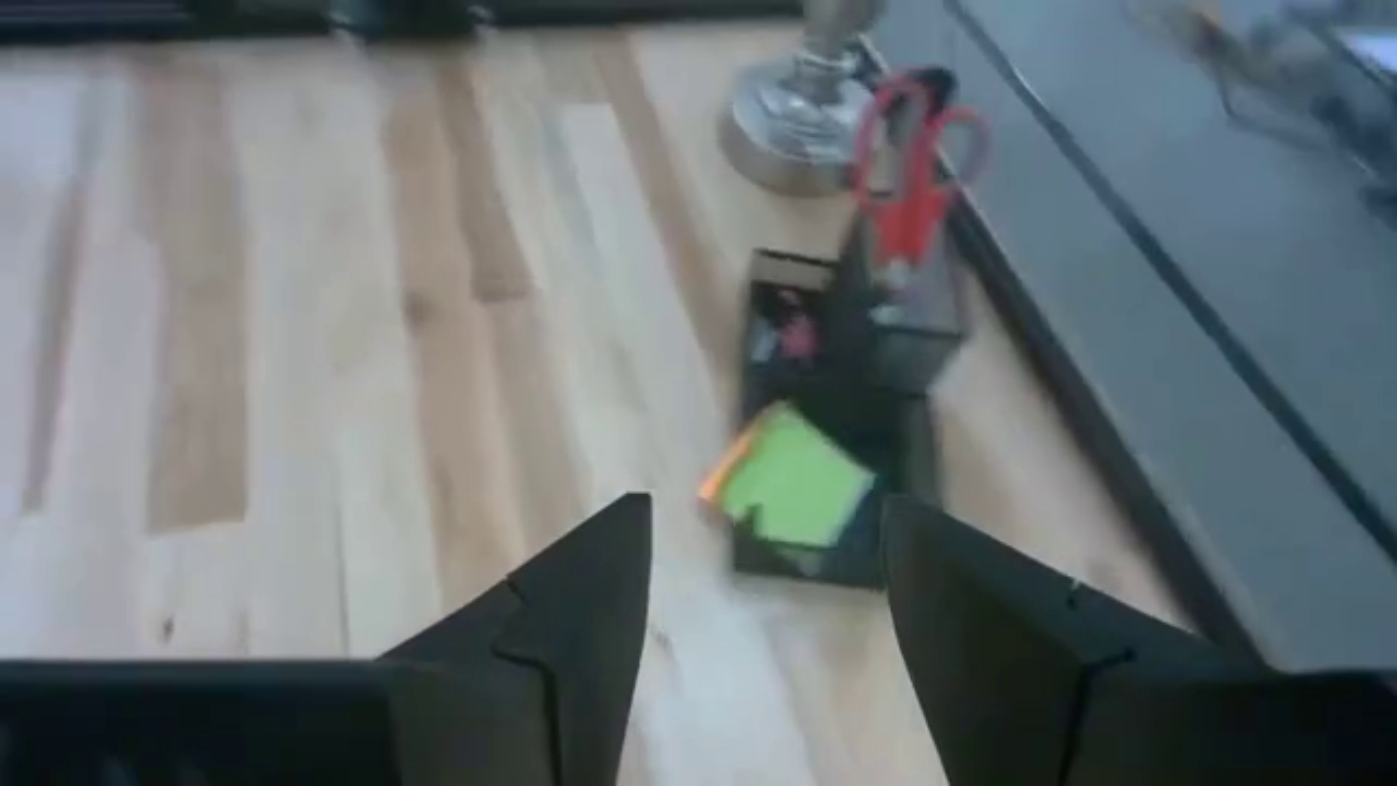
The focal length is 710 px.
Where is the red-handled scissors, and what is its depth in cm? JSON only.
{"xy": [904, 215], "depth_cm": 39.9}
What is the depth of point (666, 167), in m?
0.544
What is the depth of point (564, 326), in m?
0.454
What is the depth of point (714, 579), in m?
0.386
